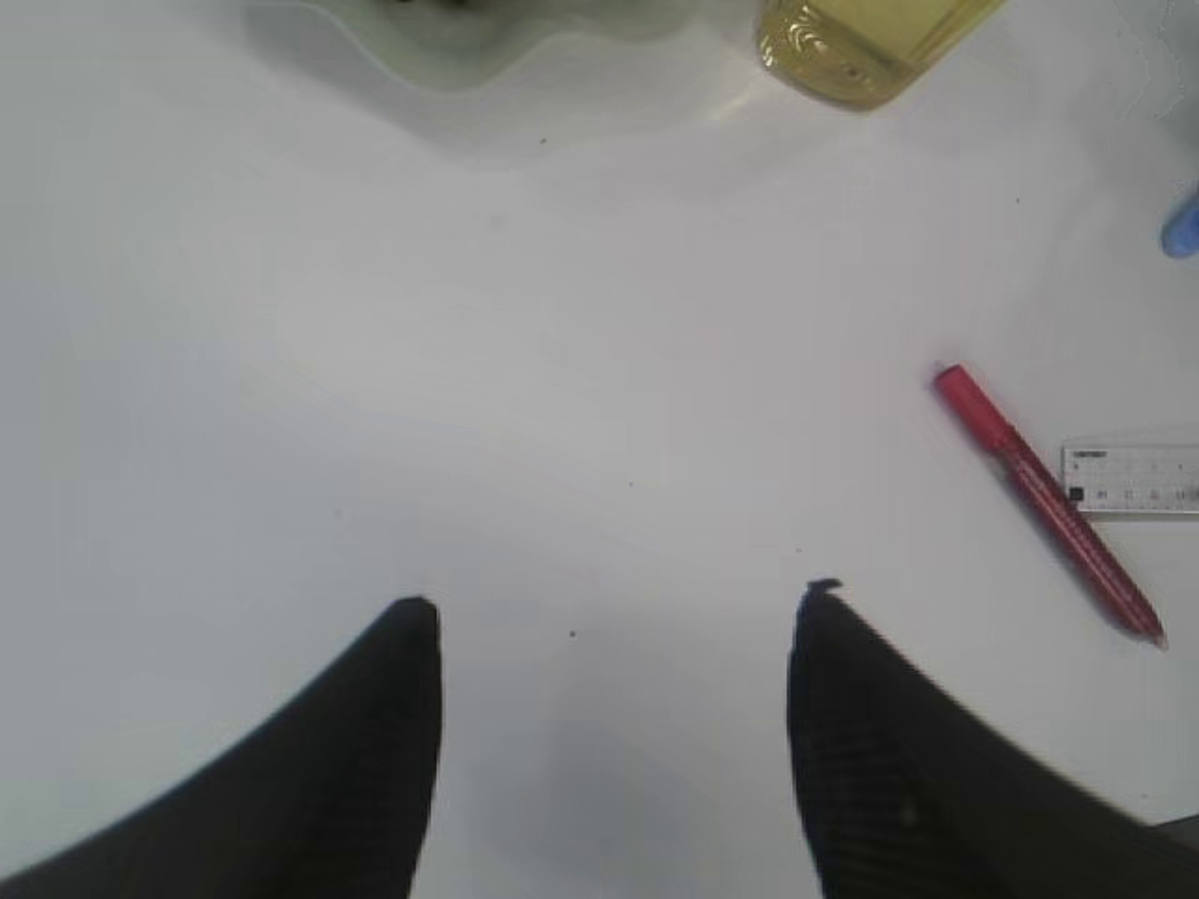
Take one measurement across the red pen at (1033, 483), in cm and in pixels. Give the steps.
Real size ≈ 13.3 cm
Edges: (946, 371), (1158, 645)
Size in the image = √((1158 − 946)² + (645 − 371)²) = 346 px
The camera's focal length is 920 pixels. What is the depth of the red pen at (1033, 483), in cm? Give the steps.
Depth = focal length × real size ÷ size in the image = 920 × 13.3 ÷ 346 = 35.4 cm
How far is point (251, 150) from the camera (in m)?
0.315
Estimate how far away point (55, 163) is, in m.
0.306
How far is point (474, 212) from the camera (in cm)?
32.5
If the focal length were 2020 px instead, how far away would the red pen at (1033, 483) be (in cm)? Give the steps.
Depth = focal length × real size ÷ size in the image = 2020 × 13.3 ÷ 346 = 77.6 cm
